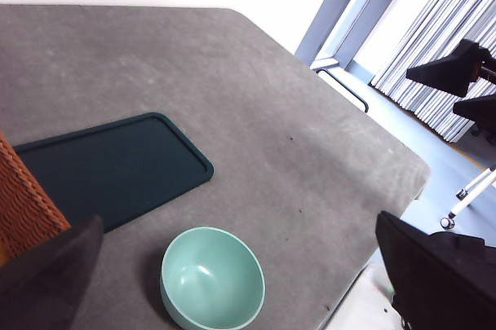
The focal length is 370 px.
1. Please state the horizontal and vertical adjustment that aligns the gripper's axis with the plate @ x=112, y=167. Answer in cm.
18.3 centimeters to the left, 15.7 centimeters down
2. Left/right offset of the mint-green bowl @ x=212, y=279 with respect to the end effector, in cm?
3.6 centimeters to the left
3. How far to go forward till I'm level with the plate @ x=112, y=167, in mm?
~373 millimeters
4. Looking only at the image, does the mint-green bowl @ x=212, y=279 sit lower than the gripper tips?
yes
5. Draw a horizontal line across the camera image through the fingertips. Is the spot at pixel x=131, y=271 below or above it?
below
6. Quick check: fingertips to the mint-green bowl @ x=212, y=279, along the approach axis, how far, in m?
~0.259 meters
